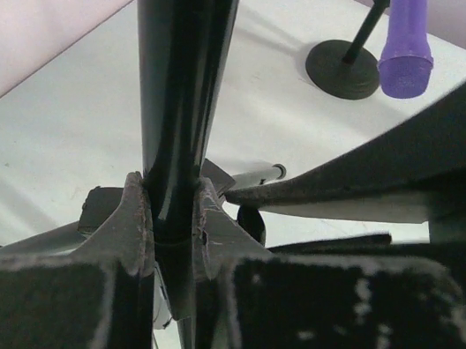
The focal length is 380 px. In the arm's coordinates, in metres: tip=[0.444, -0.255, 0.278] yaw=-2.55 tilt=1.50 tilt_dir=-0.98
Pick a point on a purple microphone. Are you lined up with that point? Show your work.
Purple microphone: at (406, 62)
Going straight down, the gripper lands at: (168, 316)
Offset right in the image ≈ 0.224 m
Offset up in the image ≈ 0.201 m
Image right, in the arm's axes = (cos(yaw), sin(yaw)) = (cos(-2.55), sin(-2.55)) = (-0.830, -0.558)
Image up, in the arm's axes = (-sin(yaw), cos(yaw)) = (0.558, -0.830)
Move = offset right * image right + offset up * image up = 0.224 * (-0.830, -0.558) + 0.201 * (0.558, -0.830) = (-0.074, -0.292) m
Target = tip + move = (0.444, -0.255) + (-0.074, -0.292) = (0.370, -0.547) m
Length of the move = sqrt((-0.074)^2 + (-0.292)^2) = 0.301 m
Lined up (within 0.02 m)? 0.301 >= 0.02, so no
